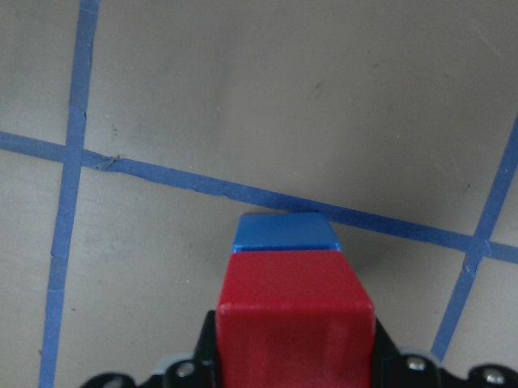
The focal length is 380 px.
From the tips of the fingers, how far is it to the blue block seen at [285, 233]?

43 millimeters.

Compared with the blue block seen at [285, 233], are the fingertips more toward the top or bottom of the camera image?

Bottom.

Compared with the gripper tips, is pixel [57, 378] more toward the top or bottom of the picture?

Bottom.

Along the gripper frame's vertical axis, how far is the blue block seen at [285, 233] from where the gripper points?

37 millimeters up.

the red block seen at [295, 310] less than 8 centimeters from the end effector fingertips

Yes.

